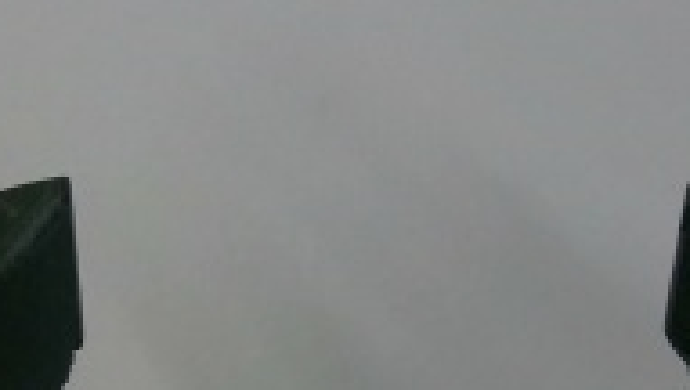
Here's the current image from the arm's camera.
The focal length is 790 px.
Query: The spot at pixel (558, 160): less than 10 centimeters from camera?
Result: No
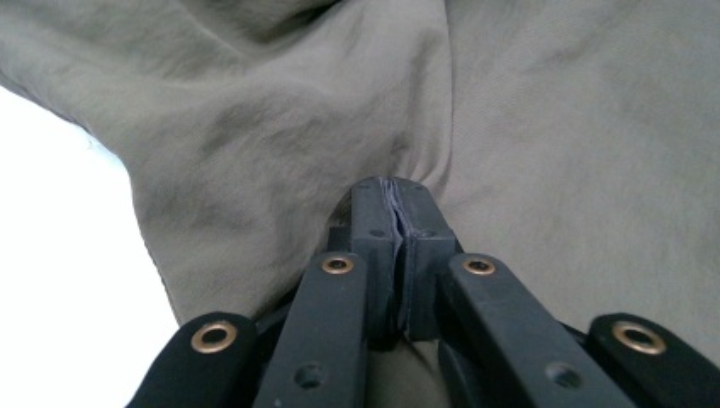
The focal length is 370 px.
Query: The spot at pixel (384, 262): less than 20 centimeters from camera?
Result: Yes
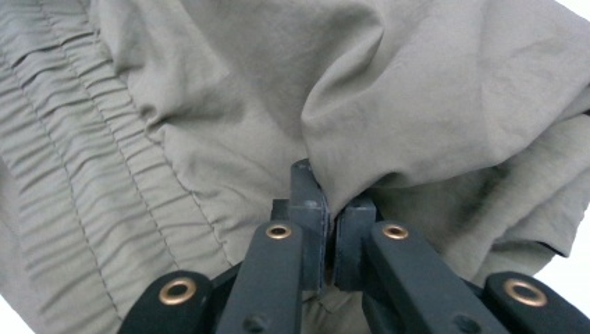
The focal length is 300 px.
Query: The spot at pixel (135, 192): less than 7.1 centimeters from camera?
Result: No
